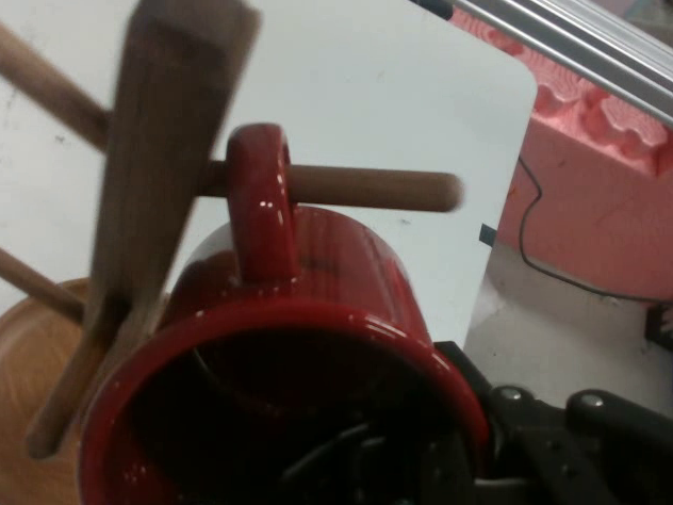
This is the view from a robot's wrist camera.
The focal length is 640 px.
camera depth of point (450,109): 0.571 meters.
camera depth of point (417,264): 0.495 meters.
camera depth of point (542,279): 1.322 meters.
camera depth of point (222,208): 0.464 meters.
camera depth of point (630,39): 0.809 meters.
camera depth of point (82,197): 0.432 meters.
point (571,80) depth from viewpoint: 0.985 meters.
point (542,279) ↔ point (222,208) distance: 0.998 meters.
